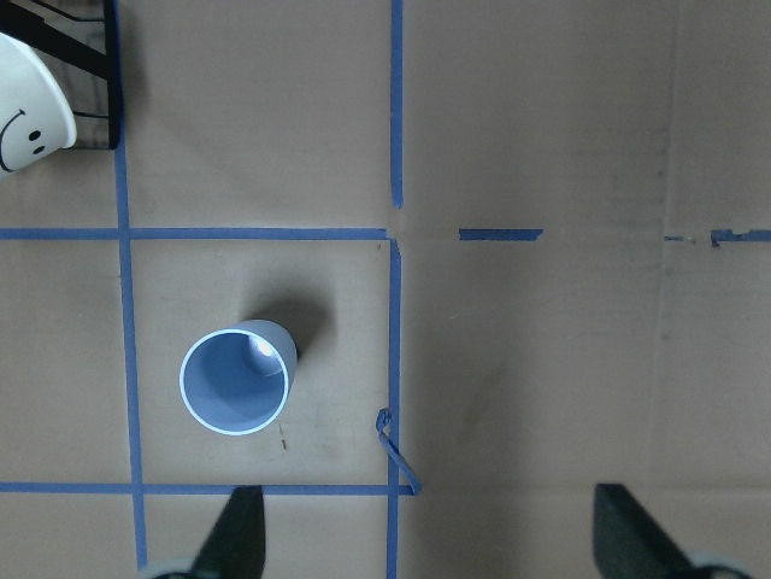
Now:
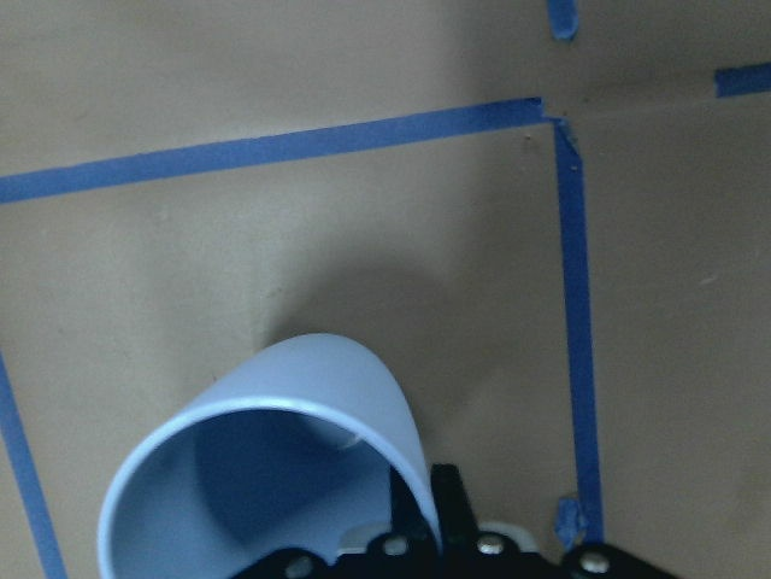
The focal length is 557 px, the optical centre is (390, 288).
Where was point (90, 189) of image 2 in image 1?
[189, 238]
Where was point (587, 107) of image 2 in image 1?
[404, 236]
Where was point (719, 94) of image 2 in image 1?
[460, 239]
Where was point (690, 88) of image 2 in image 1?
[448, 234]
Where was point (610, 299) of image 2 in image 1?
[409, 319]
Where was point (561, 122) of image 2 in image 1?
[393, 240]
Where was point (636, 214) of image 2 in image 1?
[422, 283]
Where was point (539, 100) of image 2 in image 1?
[385, 230]
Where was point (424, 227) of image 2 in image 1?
[331, 275]
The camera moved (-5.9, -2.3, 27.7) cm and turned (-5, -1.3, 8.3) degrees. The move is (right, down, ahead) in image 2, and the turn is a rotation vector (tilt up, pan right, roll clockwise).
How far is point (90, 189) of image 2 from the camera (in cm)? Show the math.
Same point in image 1: (189, 238)
Lens distortion: small
Without the rotation = (189, 238) rotated by (5, 1.3, -8.3) degrees = (193, 218)
Parallax in x = 193 - 90 = 103 px
Pixels from centre = 193 - 390 = -197 px
Depth = (focal length × move right - pixels from centre × move ahead) / parallax = (557 × (-5.9) - (-197) × 27.7) / 103 = (-3286.3 - (-5456.9)) / 103 = 2170.6 / 103 = 21.1 cm
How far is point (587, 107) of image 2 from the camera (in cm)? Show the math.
Same point in image 1: (404, 236)
Lens distortion: small
Without the rotation = (404, 236) rotated by (5, 1.3, -8.3) degrees = (406, 184)
Parallax in x = 406 - 587 = -181 px
Pixels from centre = 406 - 390 = 16 px
Depth = (focal length × move right - pixels from centre × move ahead) / parallax = (557 × (-5.9) - 16 × 27.7) / (-181) = (-3286.3 - 443.2) / (-181) = -3729.5 / (-181) = 20.6 cm
